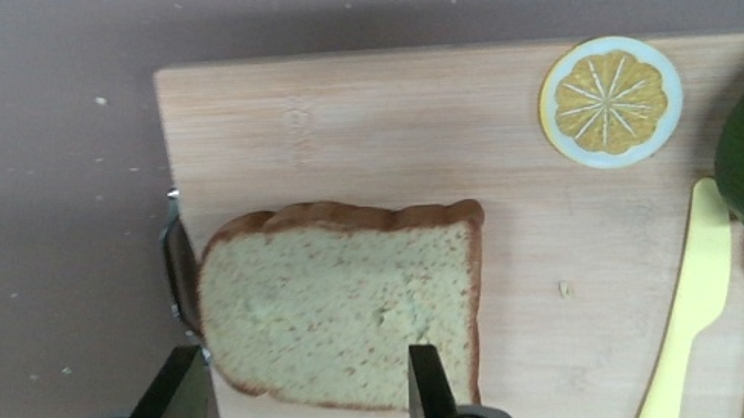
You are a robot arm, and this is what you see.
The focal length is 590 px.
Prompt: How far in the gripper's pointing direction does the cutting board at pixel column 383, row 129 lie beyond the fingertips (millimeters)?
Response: 121 mm

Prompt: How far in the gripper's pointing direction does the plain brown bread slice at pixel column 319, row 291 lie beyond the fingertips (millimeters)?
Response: 128 mm

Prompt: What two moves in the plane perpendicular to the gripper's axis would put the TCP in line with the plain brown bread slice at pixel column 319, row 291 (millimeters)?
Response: 1 mm left, 23 mm down

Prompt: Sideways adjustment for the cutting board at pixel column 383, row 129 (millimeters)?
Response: 30 mm right

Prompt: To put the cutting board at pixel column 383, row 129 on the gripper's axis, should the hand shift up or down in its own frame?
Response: up

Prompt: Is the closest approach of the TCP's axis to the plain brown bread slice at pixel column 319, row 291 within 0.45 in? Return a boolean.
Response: false

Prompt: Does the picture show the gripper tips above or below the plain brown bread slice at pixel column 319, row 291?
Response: below

